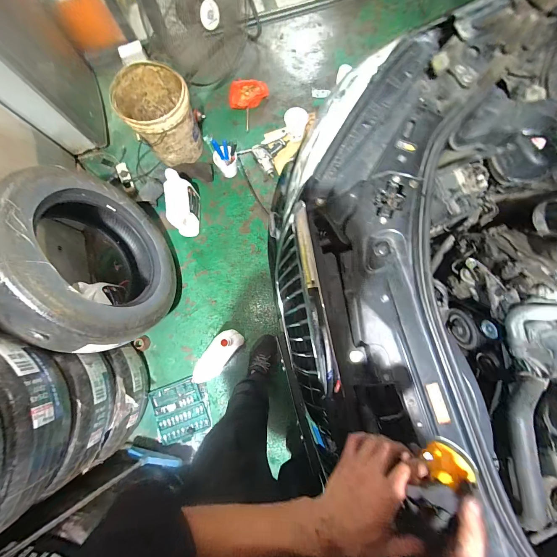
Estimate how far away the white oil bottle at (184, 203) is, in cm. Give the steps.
Edge pixels: (176, 171), (181, 235)
Physical span ≈ 31.8 cm
Apparent span = sqrt((181 - 176)^2 + (235 - 171)^2) = 64 px
Focal length ≈ 270 px
Depth = focal length * physical span / apparent span = 270 * 31.8 / 64 = 134.2 cm
